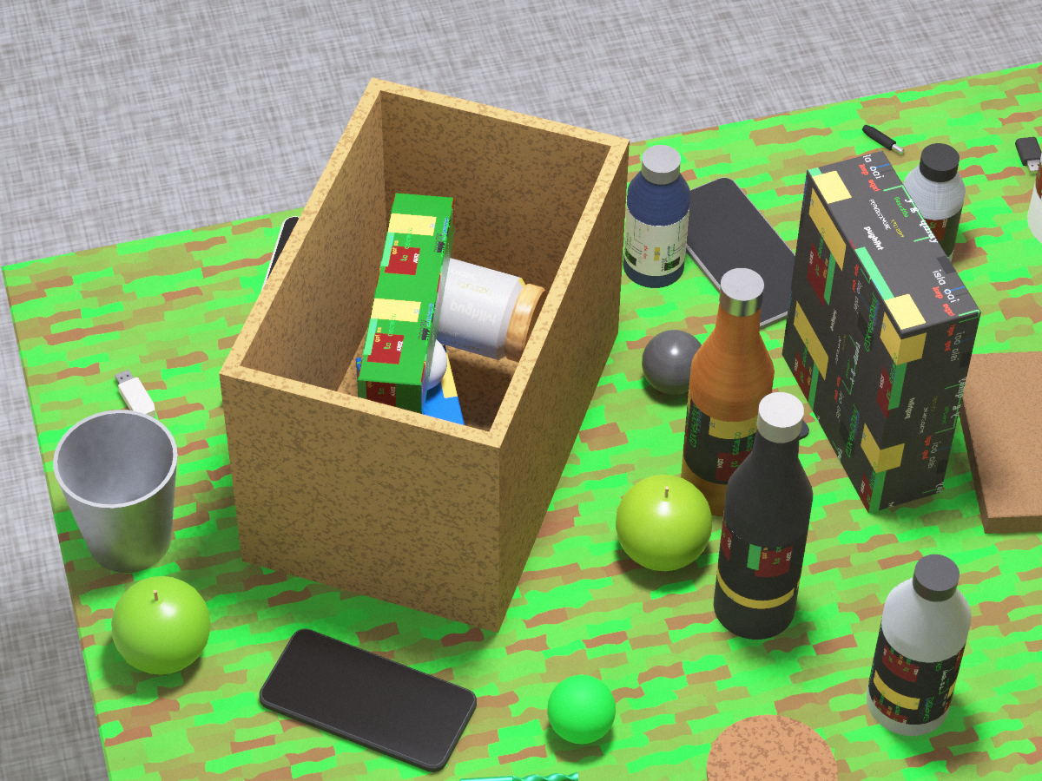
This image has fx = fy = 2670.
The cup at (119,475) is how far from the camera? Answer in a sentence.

The estimated depth of the cup at (119,475) from the camera is 6.5 ft.

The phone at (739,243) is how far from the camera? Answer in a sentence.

The estimated depth of the phone at (739,243) from the camera is 7.1 ft.

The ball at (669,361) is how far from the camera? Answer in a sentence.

The estimated depth of the ball at (669,361) from the camera is 6.7 ft.

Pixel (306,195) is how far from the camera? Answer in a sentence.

The estimated depth of pixel (306,195) from the camera is 10.2 ft.

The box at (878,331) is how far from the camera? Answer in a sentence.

The estimated depth of the box at (878,331) from the camera is 6.2 ft.

